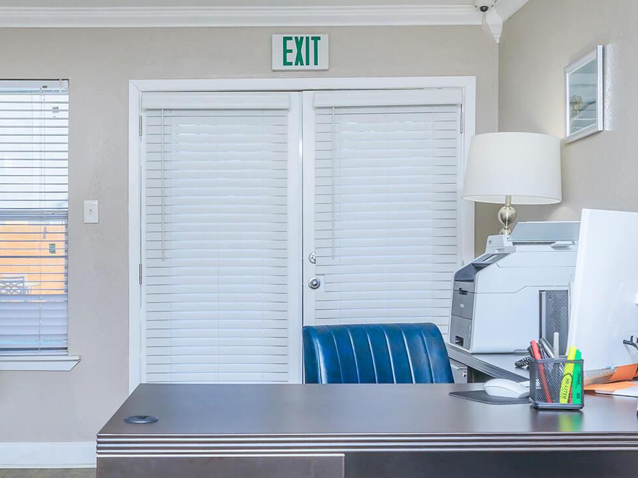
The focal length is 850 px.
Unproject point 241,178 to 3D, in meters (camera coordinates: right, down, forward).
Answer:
(-0.42, -0.32, 4.64)

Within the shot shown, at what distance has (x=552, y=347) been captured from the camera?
8.67 ft

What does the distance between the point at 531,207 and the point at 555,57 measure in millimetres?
736

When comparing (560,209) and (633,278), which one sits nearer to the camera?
(633,278)

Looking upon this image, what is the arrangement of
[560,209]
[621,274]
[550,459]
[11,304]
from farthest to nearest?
[11,304] > [560,209] > [621,274] > [550,459]

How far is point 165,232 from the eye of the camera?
15.1 feet

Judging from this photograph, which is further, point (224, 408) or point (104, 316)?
point (104, 316)

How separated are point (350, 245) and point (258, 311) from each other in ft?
2.01

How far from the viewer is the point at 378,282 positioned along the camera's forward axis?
4.62 m

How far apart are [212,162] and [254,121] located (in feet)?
1.05

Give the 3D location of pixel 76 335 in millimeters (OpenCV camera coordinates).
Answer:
(-1312, 527, 4526)

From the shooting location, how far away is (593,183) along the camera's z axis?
3432 millimetres

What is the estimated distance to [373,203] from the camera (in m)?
4.65

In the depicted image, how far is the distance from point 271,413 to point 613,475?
0.67 meters

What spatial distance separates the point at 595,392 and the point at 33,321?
335 cm

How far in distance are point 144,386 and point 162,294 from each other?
2.64 metres

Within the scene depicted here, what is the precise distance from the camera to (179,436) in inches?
55.8

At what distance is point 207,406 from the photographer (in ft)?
5.63

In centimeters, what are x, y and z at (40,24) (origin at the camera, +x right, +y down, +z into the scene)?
(-149, -114, 460)

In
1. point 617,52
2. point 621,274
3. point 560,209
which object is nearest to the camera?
point 621,274

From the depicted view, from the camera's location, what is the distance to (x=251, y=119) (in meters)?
4.67

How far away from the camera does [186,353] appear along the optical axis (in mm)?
4591

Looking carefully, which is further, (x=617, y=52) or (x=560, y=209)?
(x=560, y=209)
